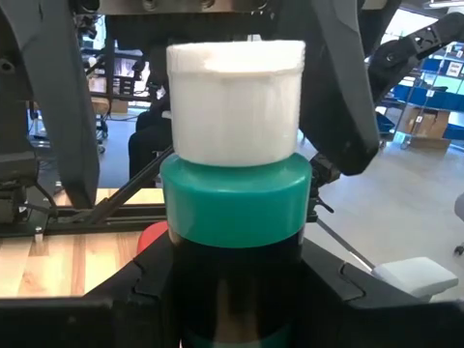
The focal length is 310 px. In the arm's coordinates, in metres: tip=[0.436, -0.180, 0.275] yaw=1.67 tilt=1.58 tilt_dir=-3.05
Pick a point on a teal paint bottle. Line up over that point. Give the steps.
Teal paint bottle: pixel (235, 197)
Spot straight below the gripper: below the picture
Offset right in the picture: about -0.008 m
Offset up in the picture: about -0.041 m, ignoring height (the point only appears above the landing spot because of the viewpoint)
Picture right, in the arm's axes = (cos(yaw), sin(yaw)) = (cos(1.67), sin(1.67)) = (-0.099, 0.995)
Picture up, in the arm's axes = (-sin(yaw), cos(yaw)) = (-0.995, -0.099)
Move = offset right * picture right + offset up * picture up = -0.008 * (-0.099, 0.995) + (-0.041) * (-0.995, -0.099) = (0.042, -0.004) m
New position = tip + move = (0.436, -0.180) + (0.042, -0.004) = (0.478, -0.184) m
Length of the move = sqrt(0.042^2 + (-0.004)^2) = 0.042 m
Lined up before moving (within 0.02 m)? 0.042 >= 0.02, so no
